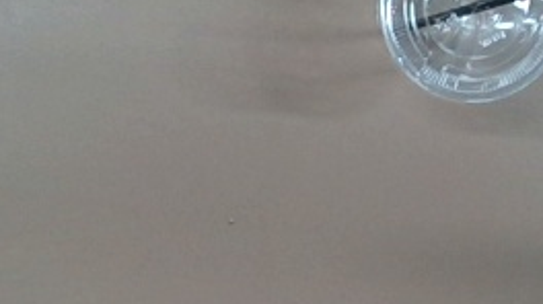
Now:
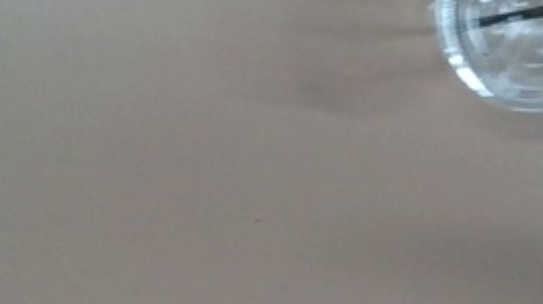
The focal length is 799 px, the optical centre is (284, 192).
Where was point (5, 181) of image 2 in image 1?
out of view
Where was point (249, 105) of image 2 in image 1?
[216, 111]
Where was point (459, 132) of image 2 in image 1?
[421, 128]
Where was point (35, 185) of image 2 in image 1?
[14, 198]
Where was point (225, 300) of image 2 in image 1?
[202, 302]
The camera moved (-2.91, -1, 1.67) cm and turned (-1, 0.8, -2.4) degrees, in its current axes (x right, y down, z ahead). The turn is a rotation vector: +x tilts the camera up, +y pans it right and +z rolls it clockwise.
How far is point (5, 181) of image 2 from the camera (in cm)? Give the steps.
Same point in image 1: out of view, so can't triangulate
Depth ≈ 54.3 cm
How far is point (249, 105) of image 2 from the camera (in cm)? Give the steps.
Same point in image 1: (216, 111)
Lens distortion: small
With the camera's turn undone = (216, 111) rotated by (1, -0.8, 2.4) degrees = (208, 94)
Shift in x = 208 - 249 = -41 px
Pixels from centre = 208 - 284 = -76 px
Depth = (focal length · move right - pixels from centre · move ahead) / shift = (799 · (-2.91) - (-76) · 1.67) / (-41) = (-2325.09 - (-126.92)) / (-41) = -2198.17 / (-41) = 53.6 cm
